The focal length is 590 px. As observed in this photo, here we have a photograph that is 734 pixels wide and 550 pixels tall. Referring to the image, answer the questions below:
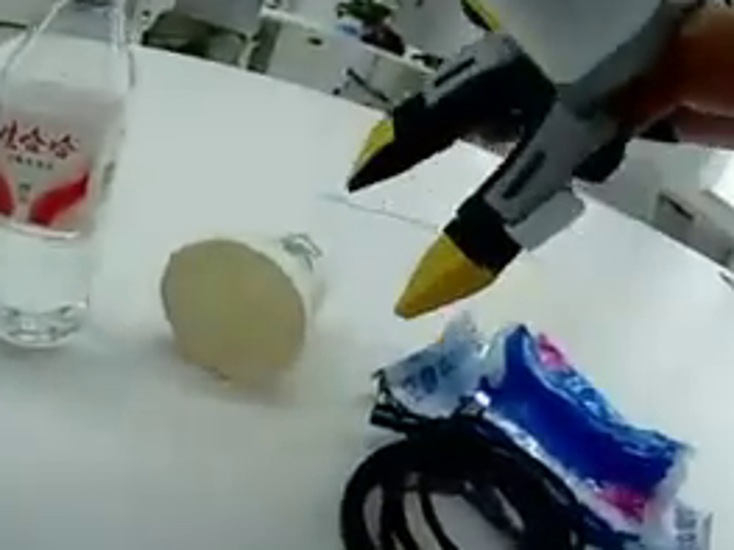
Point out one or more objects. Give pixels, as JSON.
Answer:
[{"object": "black cable coil", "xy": [456, 531]}]

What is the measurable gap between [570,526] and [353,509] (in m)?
0.11

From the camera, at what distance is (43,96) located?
187 millimetres

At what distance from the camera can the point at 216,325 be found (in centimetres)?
26.8

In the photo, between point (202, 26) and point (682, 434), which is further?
point (202, 26)

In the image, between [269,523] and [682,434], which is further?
[682,434]

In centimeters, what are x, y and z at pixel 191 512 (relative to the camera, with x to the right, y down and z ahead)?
(-6.6, 8.9, 20.2)

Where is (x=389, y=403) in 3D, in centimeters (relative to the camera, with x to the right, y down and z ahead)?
(1.1, 6.1, 27.8)

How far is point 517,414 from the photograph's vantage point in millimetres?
317

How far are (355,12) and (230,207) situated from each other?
3.78m

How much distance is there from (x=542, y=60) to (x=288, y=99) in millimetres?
815

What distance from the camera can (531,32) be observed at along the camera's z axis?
0.19 meters

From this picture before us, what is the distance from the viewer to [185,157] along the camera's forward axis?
52.8 cm

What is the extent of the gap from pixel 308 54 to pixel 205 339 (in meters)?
3.31

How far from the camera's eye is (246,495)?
0.22 metres

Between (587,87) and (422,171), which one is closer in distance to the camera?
(587,87)

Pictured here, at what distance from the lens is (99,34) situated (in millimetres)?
192

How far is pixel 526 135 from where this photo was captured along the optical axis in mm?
235
